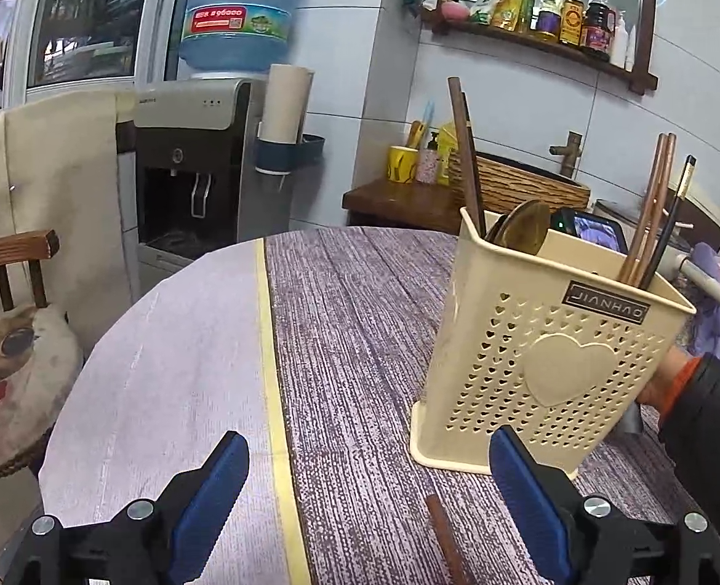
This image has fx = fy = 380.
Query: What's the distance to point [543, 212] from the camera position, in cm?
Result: 18.4 cm
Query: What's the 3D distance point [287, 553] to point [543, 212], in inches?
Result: 9.0 in
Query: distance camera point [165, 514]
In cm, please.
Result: 6.6 cm
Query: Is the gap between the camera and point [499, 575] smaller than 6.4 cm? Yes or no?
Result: no
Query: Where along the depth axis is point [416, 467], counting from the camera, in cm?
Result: 22.6 cm
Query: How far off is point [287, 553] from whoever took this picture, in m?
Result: 0.162 m
